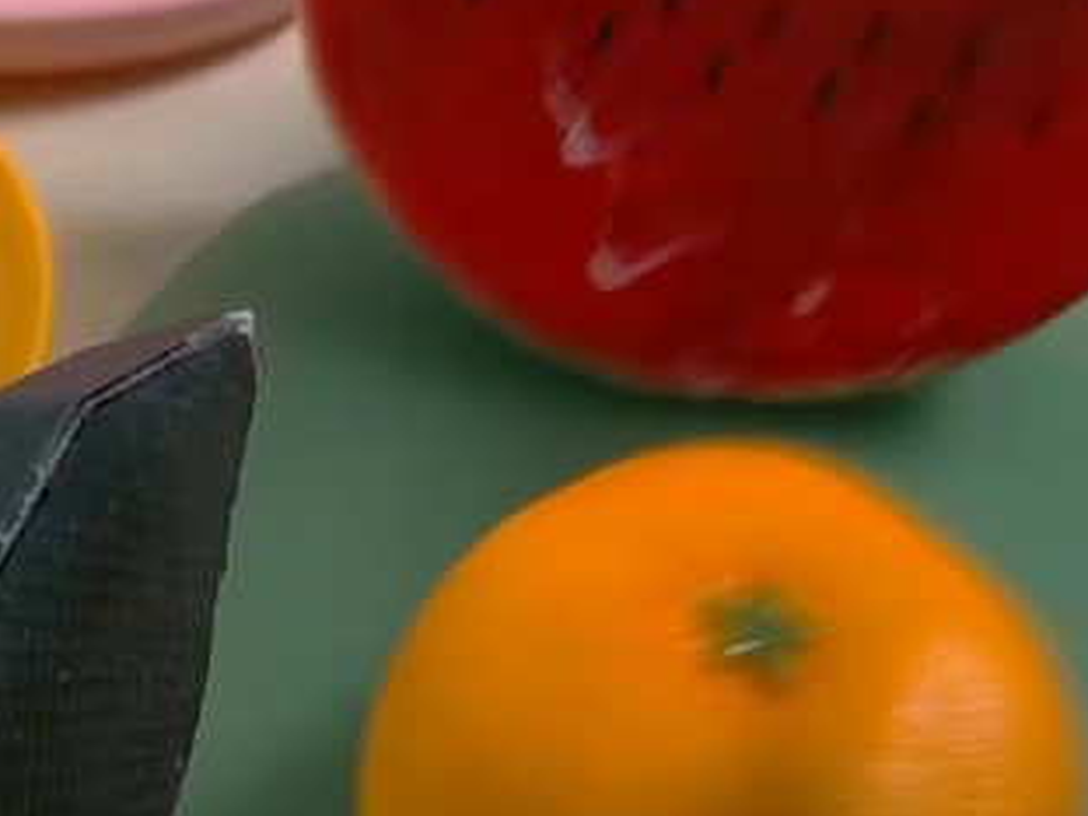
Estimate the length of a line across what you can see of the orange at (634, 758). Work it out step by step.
Physical size ≈ 6.8 cm
Edge pixels: (362, 758), (1082, 758)
Size in the image = 1082 - 362 = 720 px
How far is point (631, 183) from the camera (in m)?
0.216
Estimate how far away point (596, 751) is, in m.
0.115
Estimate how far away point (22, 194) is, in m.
0.225
